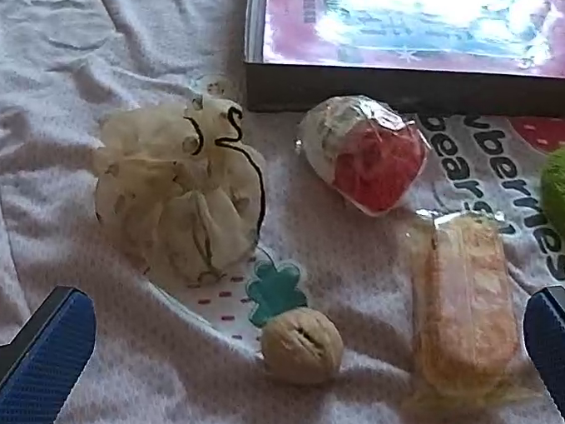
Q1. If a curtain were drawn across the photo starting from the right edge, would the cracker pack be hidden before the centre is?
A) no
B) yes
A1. B)

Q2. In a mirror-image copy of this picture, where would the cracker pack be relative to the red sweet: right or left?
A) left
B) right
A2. A)

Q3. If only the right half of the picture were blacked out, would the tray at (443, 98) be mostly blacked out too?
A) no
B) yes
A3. B)

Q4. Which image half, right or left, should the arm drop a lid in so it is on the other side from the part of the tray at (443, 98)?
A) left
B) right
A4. A)

